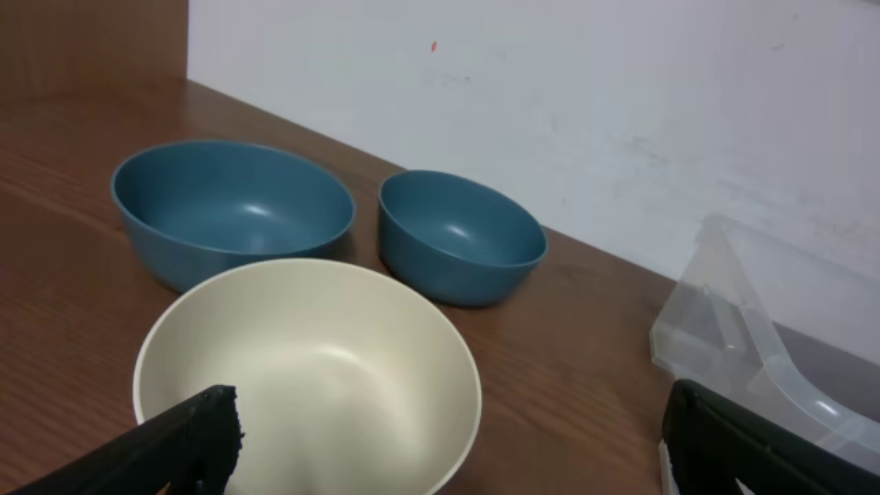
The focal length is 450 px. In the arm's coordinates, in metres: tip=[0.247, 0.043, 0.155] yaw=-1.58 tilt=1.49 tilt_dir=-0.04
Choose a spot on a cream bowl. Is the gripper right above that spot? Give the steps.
Cream bowl: at (340, 355)
Going straight down, the gripper lands: below the image
Offset right in the image ≈ -0.018 m
Offset up in the image ≈ 0.156 m
Image right, in the arm's axes = (cos(yaw), sin(yaw)) = (cos(-1.58), sin(-1.58)) = (-0.009, -1.000)
Image up, in the arm's axes = (-sin(yaw), cos(yaw)) = (1.000, -0.009)
Move = offset right × image right + offset up × image up = -0.018 × (-0.009, -1.000) + 0.156 × (1.000, -0.009) = (0.156, 0.017) m
Goal = tip + move = (0.247, 0.043) + (0.156, 0.017) = (0.403, 0.060) m
Length of the move = √(0.156² + 0.017²) = 0.157 m
Lined up (within 0.02 m)? 0.157 ≥ 0.02, so no
